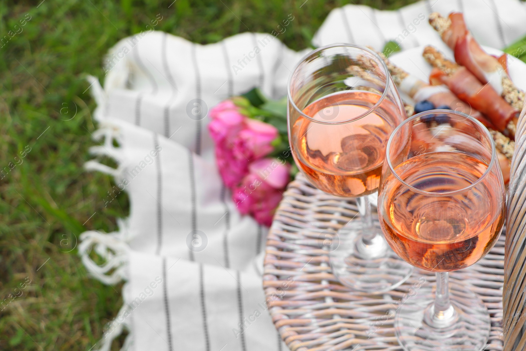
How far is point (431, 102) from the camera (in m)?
1.09
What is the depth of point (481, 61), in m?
1.11
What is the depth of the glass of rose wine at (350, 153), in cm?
100.3
